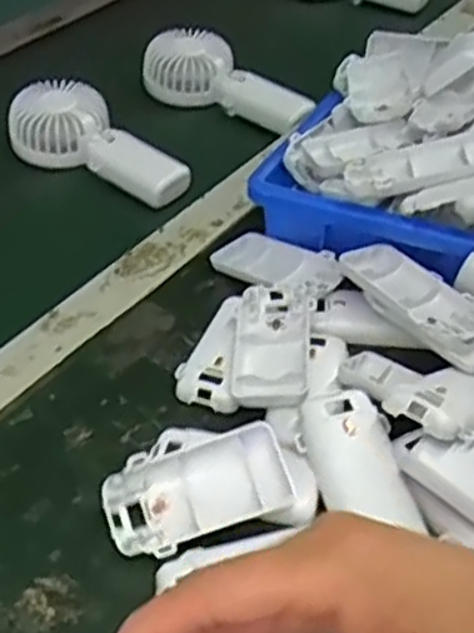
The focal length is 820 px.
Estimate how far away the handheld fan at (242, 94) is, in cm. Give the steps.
Endpoints: (142, 59), (315, 105)
Real size ~ 17.6 cm
Apparent size = sqrt((315 - 142)**2 + (105 - 59)**2) = 179 px
Depth = focal length * real size / apparent size = 820 * 17.6 / 179 = 80.6 cm
